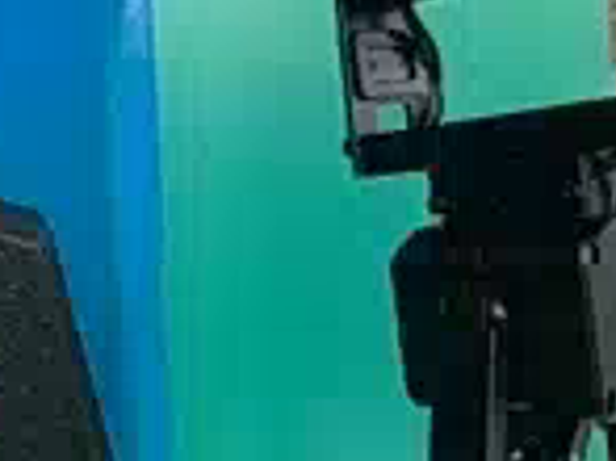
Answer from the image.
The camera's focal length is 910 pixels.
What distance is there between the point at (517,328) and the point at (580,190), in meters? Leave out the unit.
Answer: 0.036
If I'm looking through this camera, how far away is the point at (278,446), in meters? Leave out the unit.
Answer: 0.499
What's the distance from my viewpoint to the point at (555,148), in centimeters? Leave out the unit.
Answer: 21.4
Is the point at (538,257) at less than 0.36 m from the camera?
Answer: yes
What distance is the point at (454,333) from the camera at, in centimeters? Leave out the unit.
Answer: 21.1
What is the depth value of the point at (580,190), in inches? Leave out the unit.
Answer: 8.4
